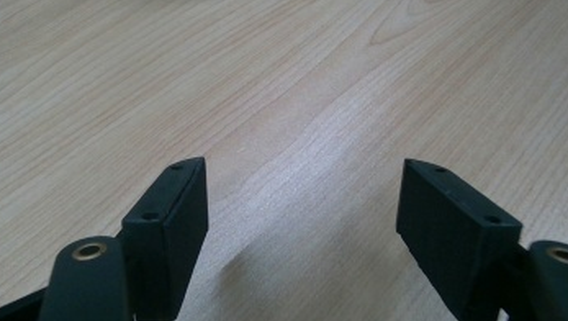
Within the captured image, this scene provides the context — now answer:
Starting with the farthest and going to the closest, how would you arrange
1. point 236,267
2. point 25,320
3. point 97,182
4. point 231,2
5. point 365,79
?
point 231,2
point 365,79
point 97,182
point 236,267
point 25,320

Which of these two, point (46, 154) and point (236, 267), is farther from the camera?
point (46, 154)

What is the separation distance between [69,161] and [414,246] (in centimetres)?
13.5

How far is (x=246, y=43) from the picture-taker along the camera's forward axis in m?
0.181

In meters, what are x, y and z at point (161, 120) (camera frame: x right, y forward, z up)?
(-0.054, 0.154, 0.018)

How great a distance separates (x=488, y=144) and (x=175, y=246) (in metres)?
0.123

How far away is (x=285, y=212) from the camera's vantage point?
126mm

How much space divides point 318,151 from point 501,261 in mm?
81

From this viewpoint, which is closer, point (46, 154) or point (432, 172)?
point (432, 172)

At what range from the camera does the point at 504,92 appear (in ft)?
0.501

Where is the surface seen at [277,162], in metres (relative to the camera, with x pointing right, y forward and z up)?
(-0.003, 0.139, -0.001)

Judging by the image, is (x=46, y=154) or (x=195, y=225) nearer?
(x=195, y=225)

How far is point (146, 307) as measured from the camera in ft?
0.234

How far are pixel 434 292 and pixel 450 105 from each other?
0.260 ft

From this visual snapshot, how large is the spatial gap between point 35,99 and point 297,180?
0.133 metres

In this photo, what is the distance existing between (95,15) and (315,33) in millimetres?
128

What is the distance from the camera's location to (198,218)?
9.3 centimetres

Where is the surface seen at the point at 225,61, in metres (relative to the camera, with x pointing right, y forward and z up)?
(-0.029, 0.174, 0.049)

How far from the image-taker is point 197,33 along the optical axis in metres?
0.188

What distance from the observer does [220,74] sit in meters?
0.169

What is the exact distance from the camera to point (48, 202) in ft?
0.436

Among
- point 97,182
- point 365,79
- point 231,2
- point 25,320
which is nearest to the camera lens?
point 25,320

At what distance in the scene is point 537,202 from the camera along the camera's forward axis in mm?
125
